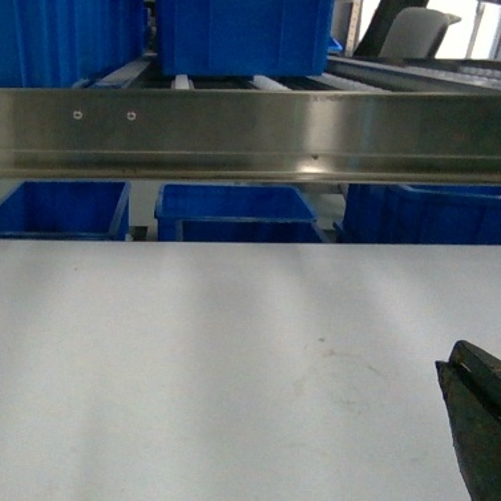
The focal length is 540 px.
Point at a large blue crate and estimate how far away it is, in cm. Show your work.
Location: (219, 27)
Edge pixels: (157, 27), (330, 27)
Size in pixels = 330 - 157 = 173 px
Actual size ≈ 30.9 cm
Distance = focal length · actual size / size in pixels = 540 · 30.9 / 173 = 96.5 cm
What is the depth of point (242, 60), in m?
1.00
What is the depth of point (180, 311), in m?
0.53
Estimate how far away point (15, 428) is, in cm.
40.2
